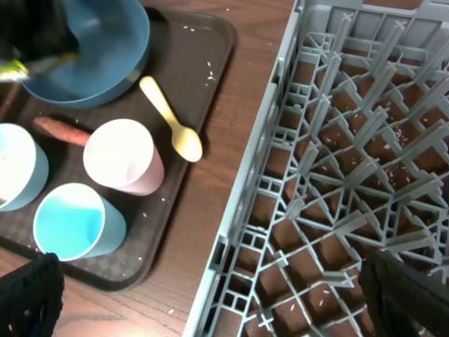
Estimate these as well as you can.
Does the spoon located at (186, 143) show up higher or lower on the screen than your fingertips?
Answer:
Higher
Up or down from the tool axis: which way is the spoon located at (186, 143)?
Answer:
down
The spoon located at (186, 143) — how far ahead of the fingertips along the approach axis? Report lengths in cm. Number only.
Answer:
28.8
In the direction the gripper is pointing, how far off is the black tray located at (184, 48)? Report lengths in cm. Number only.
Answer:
42.0
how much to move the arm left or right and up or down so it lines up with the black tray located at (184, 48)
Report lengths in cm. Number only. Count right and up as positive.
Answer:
-3.5, 4.4
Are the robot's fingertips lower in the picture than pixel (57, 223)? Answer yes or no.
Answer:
Yes
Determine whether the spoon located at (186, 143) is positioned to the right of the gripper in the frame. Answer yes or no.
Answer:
No
